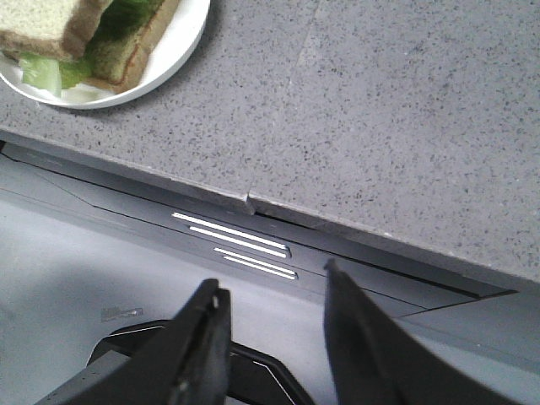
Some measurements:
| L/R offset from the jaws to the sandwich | Left: 12.6 centimetres. |
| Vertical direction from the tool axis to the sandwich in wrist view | Up. |
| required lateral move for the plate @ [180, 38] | Left. |
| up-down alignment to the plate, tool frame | Up: 6.9 centimetres. |
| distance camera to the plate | 32.4 centimetres. |
